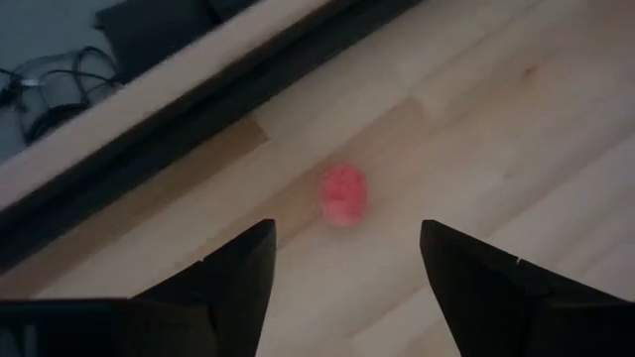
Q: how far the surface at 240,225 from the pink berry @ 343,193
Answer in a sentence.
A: The surface at 240,225 and the pink berry @ 343,193 are 5.5 cm apart.
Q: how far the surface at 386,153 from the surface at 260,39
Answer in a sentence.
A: The surface at 386,153 and the surface at 260,39 are 8.3 cm apart.
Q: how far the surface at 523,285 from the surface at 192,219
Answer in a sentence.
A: The surface at 523,285 and the surface at 192,219 are 14.2 cm apart.
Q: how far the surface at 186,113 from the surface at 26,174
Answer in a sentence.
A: The surface at 186,113 and the surface at 26,174 are 7.1 cm apart.
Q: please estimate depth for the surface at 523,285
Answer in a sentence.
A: The distance between the lens and the surface at 523,285 is 6.3 cm.
